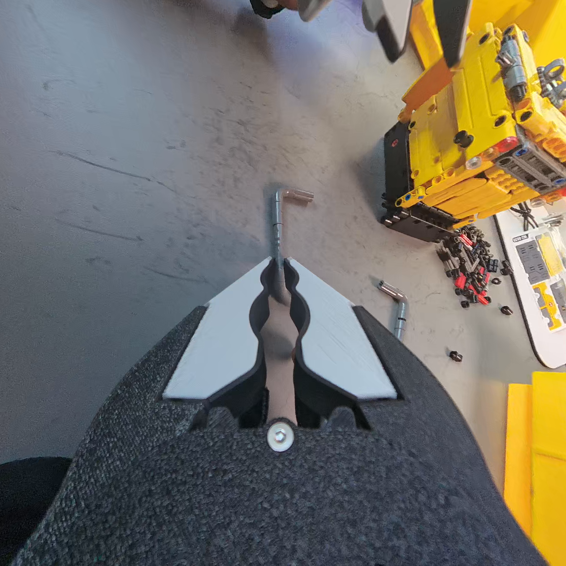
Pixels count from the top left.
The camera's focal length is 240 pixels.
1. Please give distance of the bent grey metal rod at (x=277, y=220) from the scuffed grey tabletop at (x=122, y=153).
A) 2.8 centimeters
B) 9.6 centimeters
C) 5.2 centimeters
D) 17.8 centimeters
B
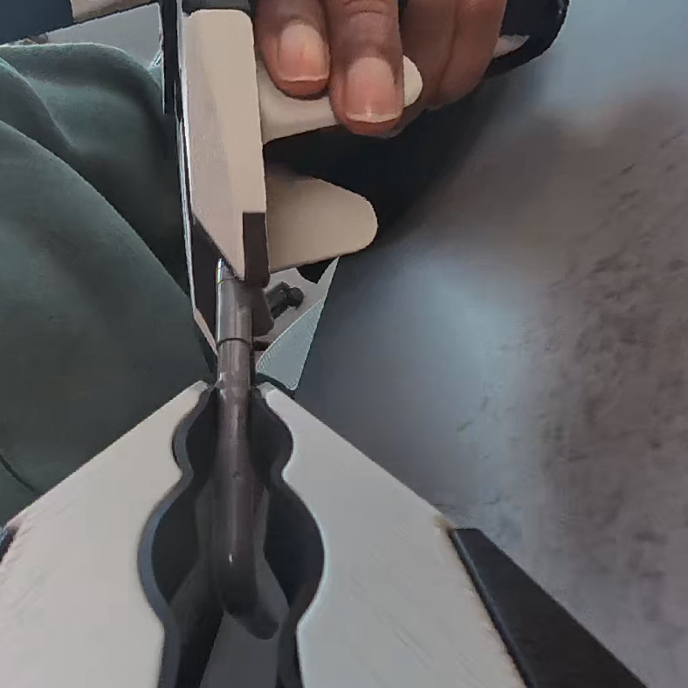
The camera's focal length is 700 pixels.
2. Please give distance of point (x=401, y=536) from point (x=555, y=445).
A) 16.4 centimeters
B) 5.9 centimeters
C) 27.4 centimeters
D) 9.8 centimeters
D
